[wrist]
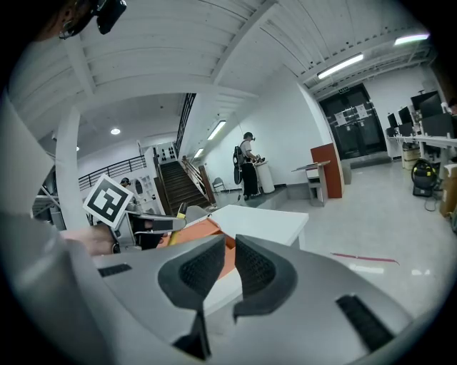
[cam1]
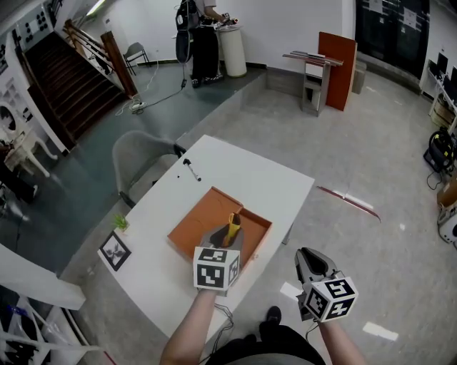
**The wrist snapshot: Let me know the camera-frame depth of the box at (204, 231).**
Roughly 1.2 ft from the viewpoint.

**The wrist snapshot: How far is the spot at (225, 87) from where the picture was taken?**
It's roughly 5.9 ft from the lens.

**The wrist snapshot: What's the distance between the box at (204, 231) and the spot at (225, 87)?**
About 8.5 ft apart.

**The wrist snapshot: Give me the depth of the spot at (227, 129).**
Maybe 12.4 ft.

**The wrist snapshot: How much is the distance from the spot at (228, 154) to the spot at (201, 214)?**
The distance is about 11.1 ft.

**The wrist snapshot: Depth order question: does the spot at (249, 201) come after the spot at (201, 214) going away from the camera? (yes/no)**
yes

